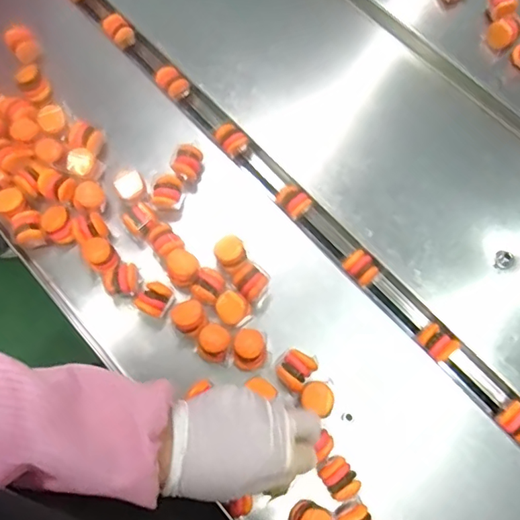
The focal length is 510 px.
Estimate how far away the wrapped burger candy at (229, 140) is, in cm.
56.5
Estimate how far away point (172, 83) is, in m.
0.564
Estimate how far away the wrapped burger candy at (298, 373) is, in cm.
46.6
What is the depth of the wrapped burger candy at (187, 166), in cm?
52.7
